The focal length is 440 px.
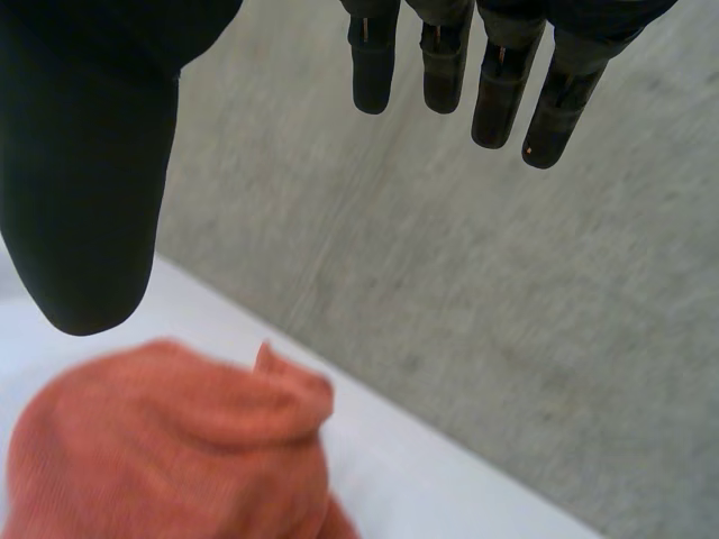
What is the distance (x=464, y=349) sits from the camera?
654 mm

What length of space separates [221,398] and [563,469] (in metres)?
0.519

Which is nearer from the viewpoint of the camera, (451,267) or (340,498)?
(340,498)

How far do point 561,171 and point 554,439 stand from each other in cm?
37.6

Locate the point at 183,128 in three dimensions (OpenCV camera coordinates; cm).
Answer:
(-31.0, -24.8, 79.5)

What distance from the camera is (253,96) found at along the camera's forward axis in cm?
75.0

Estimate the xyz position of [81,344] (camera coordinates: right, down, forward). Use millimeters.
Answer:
(-321, 92, 514)

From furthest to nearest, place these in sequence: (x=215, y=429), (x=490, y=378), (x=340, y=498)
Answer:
(x=490, y=378) → (x=340, y=498) → (x=215, y=429)

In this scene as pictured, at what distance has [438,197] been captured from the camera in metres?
0.660

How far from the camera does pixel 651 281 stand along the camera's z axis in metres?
0.575

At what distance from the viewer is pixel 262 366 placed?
0.417 meters

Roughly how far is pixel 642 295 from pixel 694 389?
0.133 metres

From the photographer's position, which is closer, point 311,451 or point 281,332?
point 311,451

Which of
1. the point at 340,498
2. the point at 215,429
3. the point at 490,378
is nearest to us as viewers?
the point at 215,429

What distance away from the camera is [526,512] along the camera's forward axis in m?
0.579

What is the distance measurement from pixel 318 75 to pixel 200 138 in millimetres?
241

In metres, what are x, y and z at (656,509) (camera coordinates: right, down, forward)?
(0.399, 0.323, 0.581)

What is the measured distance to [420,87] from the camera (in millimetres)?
663

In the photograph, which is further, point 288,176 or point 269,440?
point 288,176

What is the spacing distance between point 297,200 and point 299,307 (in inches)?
6.93

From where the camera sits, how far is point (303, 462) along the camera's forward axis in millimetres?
343

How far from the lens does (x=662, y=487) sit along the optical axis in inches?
22.77

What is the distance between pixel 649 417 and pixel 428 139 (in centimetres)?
48.7
